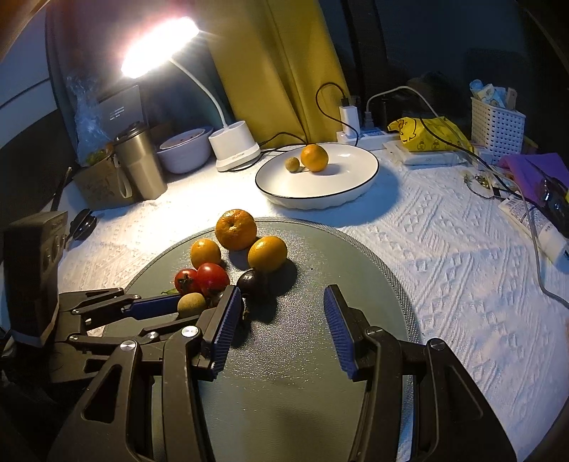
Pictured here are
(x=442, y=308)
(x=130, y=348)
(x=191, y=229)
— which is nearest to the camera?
(x=130, y=348)

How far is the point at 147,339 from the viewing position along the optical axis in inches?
4.25

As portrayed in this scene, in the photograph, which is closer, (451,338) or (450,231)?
(451,338)

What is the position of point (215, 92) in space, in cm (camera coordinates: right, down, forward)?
(-14.9, -31.5, 40.3)

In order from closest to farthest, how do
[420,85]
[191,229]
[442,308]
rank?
1. [442,308]
2. [191,229]
3. [420,85]

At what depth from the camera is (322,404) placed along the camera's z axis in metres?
0.106

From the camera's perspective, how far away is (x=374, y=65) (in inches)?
13.30

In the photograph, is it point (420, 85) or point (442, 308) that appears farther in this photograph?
point (420, 85)

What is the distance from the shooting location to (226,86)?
39.6cm

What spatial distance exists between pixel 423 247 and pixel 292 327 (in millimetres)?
145

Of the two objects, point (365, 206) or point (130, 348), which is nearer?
point (130, 348)

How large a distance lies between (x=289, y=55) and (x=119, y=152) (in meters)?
0.388

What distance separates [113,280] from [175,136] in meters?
0.409

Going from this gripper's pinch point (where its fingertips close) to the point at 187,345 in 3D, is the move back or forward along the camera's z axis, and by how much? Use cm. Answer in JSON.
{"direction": "back", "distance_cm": 6.1}

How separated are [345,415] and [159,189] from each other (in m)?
0.490

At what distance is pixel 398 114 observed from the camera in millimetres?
328

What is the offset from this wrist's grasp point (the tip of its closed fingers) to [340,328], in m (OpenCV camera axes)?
(0.024, 0.006, -0.042)

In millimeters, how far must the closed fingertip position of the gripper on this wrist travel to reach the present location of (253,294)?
48

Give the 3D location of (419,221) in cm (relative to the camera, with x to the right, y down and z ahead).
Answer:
(15.2, -1.3, 20.9)

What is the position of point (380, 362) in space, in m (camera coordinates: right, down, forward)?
(0.033, 0.043, 0.058)

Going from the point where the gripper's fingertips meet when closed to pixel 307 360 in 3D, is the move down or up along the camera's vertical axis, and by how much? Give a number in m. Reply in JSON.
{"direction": "down", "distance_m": 0.052}

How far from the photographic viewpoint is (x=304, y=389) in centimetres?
11.7

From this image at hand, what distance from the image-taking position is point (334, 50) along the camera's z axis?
11.16 inches

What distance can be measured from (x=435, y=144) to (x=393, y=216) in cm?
17.8

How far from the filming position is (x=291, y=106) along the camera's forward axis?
405 millimetres

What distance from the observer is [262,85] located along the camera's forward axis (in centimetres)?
37.3

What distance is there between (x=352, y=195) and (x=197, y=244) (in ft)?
0.578
